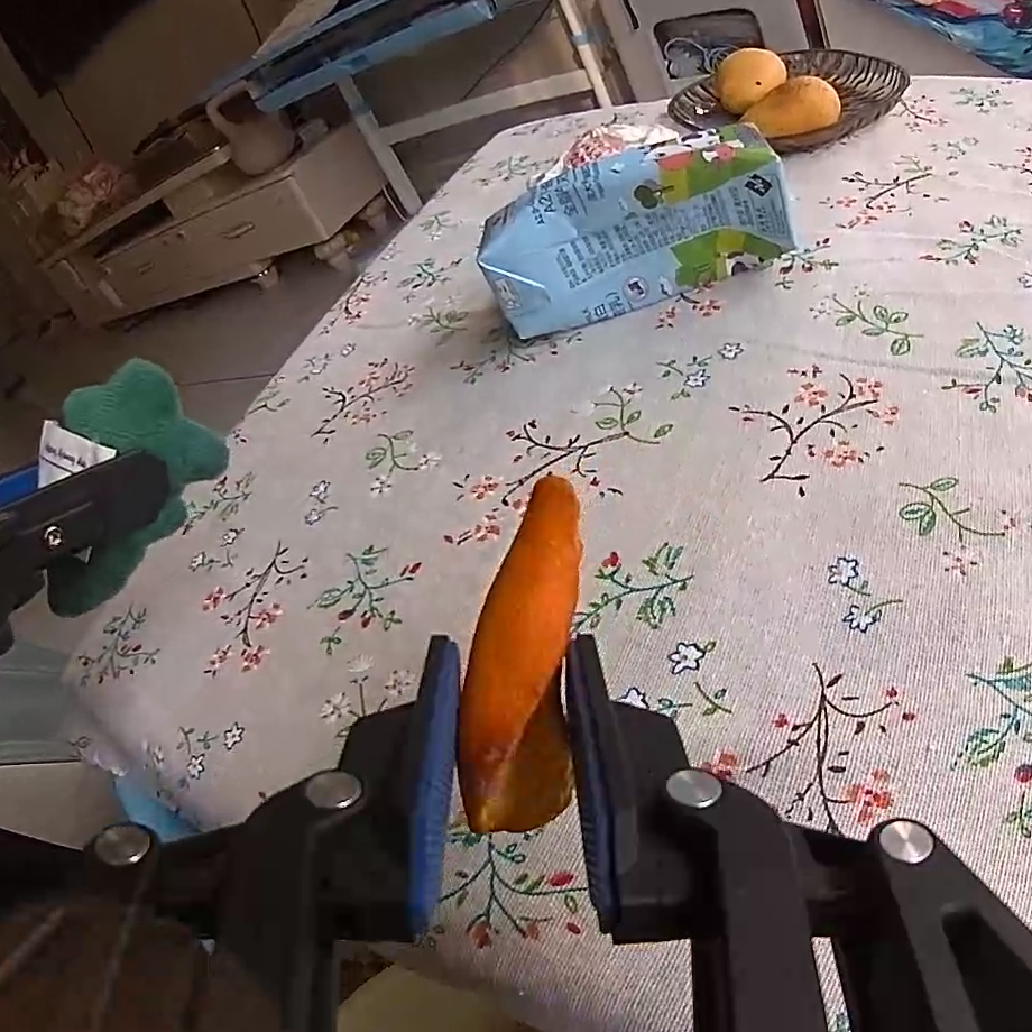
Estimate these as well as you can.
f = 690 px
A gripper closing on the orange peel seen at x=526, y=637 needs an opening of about 0.016 m.
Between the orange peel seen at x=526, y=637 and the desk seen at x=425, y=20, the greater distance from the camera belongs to the desk.
